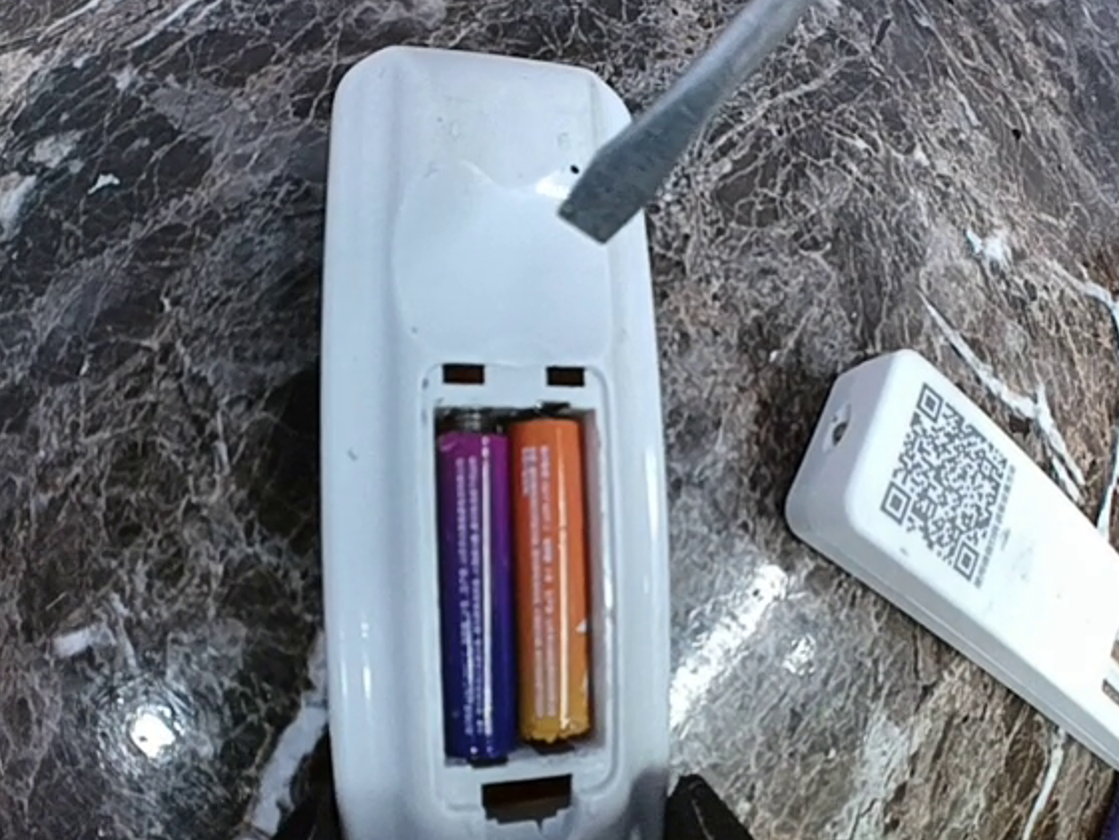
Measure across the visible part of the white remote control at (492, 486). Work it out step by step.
Physical size: about 4.6 cm
Endpoints: (321, 488), (665, 485)
Size in pixels = sqrt((665 - 321)^2 + (488 - 485)^2) = 344 px
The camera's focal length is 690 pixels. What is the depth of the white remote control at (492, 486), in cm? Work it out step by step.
Distance = focal length * physical size / size in pixels = 690 * 4.6 / 344 = 9.2 cm
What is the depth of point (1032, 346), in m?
0.134
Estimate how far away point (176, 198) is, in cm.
10.7
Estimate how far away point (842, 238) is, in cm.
12.7
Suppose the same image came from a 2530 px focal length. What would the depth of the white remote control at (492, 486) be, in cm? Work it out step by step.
Distance = focal length * physical size / size in pixels = 2530 * 4.6 / 344 = 33.8 cm
